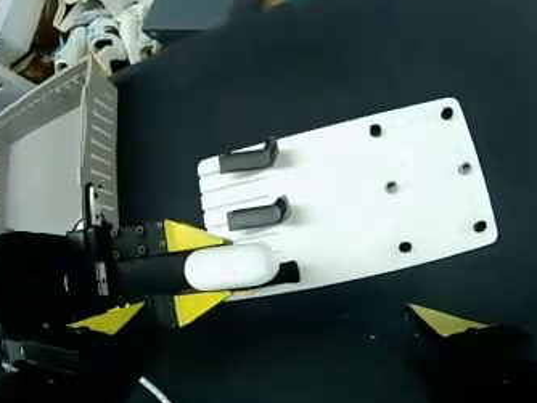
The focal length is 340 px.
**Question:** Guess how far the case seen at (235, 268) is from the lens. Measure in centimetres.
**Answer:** around 17 centimetres

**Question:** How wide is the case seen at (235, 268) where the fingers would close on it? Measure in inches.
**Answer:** around 1 inch

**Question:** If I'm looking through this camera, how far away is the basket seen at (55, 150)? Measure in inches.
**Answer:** around 19 inches

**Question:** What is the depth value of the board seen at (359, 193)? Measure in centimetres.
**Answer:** around 33 centimetres

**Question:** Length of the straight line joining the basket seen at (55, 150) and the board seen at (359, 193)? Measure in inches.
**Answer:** around 19 inches

